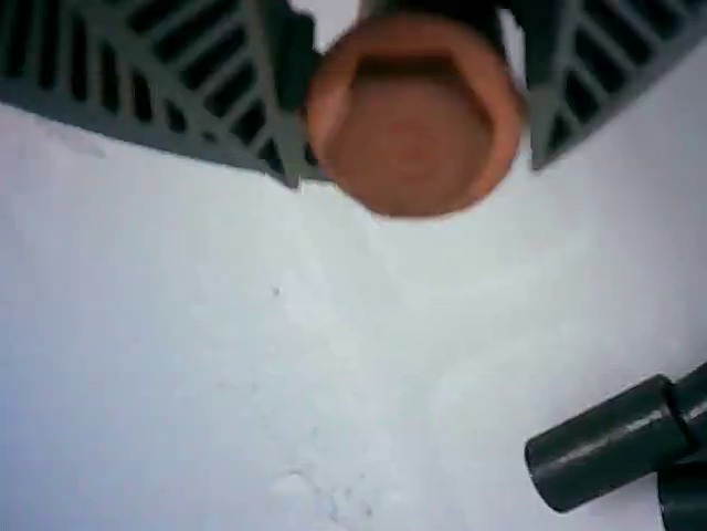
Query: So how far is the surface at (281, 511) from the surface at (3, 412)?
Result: Approx. 13.4 centimetres
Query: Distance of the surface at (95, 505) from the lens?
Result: Approx. 22.3 centimetres
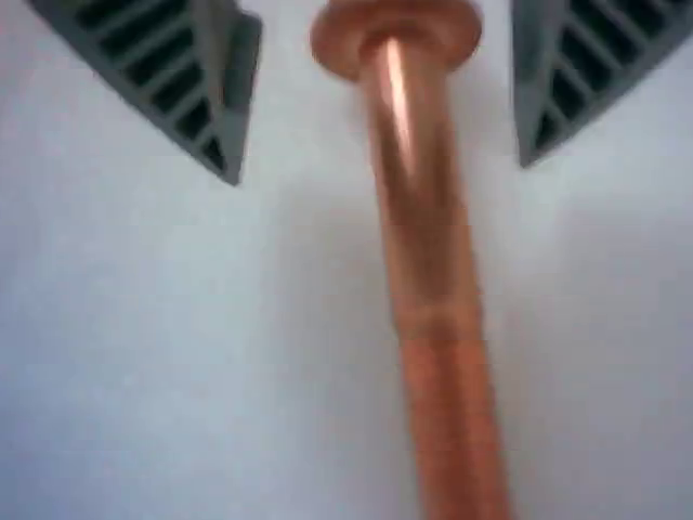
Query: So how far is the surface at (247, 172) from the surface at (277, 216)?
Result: Approx. 1.8 centimetres
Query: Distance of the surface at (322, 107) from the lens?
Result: Approx. 16.0 centimetres
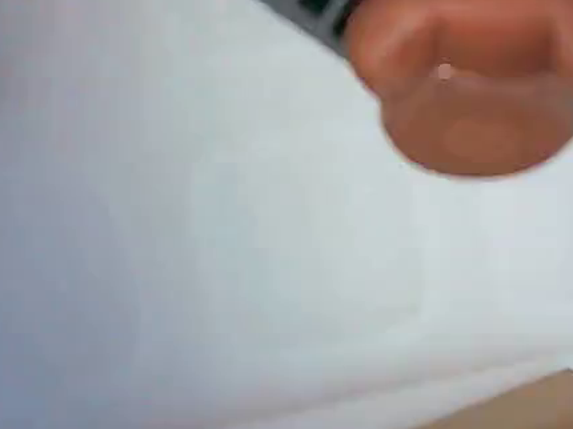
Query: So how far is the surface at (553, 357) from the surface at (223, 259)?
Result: Approx. 18.2 centimetres
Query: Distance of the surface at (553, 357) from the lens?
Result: Approx. 29.9 centimetres
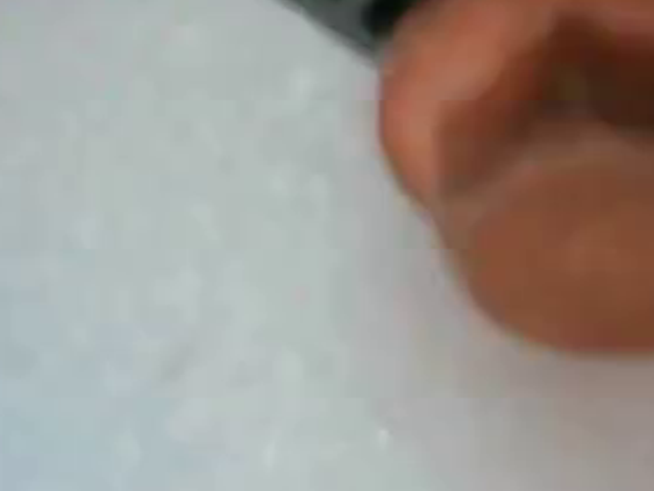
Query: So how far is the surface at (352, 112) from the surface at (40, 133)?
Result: Approx. 4.2 centimetres
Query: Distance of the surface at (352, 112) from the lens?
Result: Approx. 14.3 centimetres
